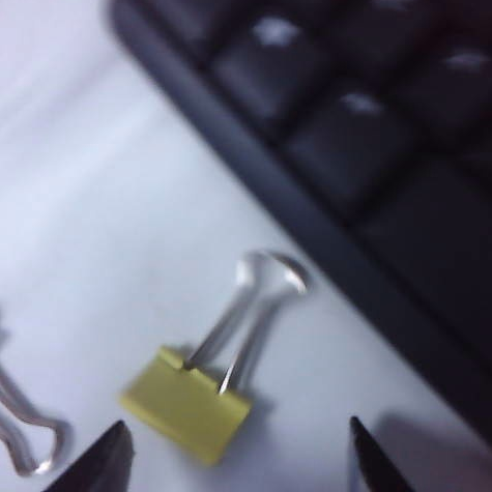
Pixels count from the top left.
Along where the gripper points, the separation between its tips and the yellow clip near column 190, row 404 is 0.010 m.
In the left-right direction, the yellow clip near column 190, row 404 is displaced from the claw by 0.013 m to the left.
